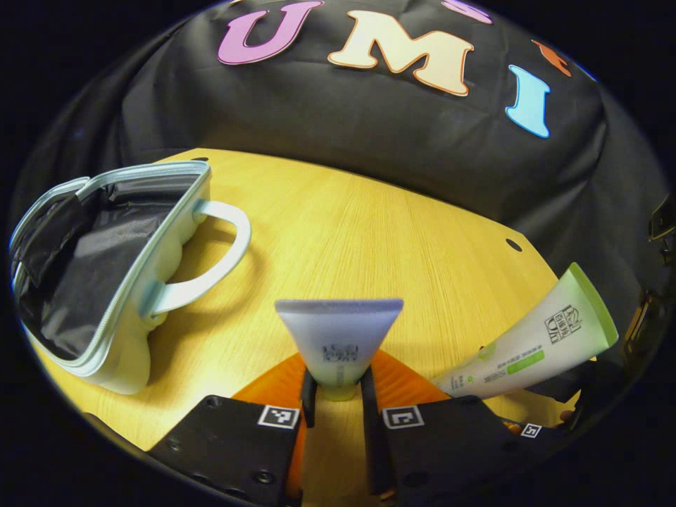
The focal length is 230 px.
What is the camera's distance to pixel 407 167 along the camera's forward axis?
1.656 ft

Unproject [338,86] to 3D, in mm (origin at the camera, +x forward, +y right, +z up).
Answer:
(389, -1, 442)

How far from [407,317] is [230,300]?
0.170 meters

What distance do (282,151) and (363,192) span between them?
0.276m

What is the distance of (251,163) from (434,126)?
455 mm

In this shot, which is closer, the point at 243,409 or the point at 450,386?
the point at 243,409

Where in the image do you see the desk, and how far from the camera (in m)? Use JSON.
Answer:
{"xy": [385, 232], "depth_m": 0.337}

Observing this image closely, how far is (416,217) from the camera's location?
0.414m

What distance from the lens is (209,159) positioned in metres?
0.480

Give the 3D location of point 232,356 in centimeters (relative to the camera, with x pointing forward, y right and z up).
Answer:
(13.9, -7.9, -8.7)

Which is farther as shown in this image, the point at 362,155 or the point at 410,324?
the point at 362,155

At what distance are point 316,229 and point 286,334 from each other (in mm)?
177

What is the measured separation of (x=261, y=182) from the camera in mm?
400

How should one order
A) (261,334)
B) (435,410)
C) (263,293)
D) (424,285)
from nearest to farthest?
(435,410), (261,334), (263,293), (424,285)

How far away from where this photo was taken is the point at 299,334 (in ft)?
0.233

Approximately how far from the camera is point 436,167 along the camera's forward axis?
488mm

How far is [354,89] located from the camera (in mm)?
388

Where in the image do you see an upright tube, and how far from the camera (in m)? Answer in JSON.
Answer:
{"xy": [339, 337], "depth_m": 0.071}

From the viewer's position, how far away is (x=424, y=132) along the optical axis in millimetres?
432
